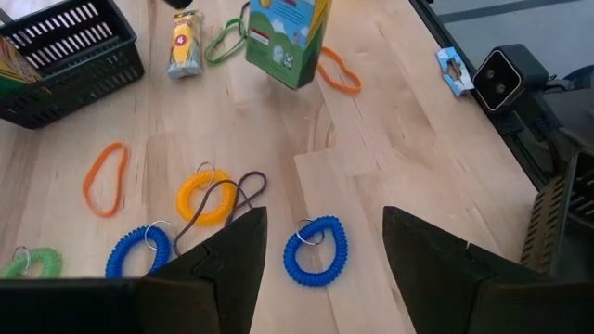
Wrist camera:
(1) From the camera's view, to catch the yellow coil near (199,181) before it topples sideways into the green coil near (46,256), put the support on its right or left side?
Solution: left
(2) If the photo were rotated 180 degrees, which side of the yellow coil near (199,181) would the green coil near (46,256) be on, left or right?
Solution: right
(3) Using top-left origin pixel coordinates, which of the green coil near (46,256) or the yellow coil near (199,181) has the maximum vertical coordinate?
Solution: the green coil
